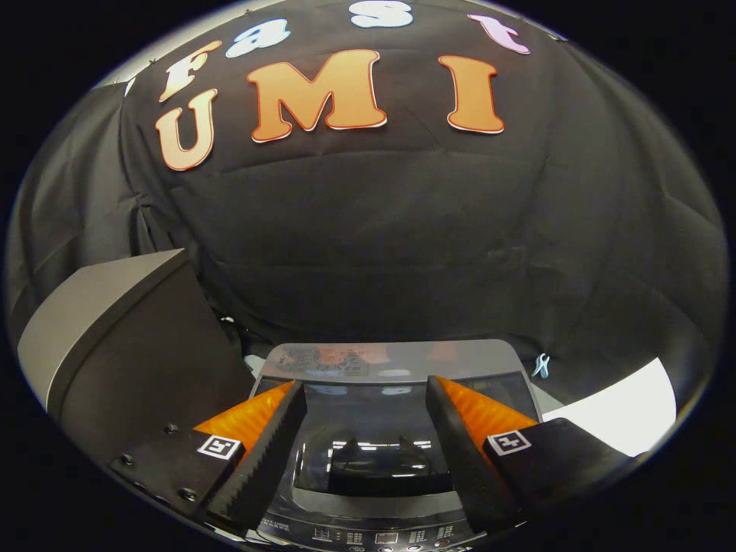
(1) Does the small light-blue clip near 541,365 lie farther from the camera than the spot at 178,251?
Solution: yes
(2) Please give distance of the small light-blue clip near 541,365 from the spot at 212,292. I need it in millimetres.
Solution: approximately 1757 millimetres
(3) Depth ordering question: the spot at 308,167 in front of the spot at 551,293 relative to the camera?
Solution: yes
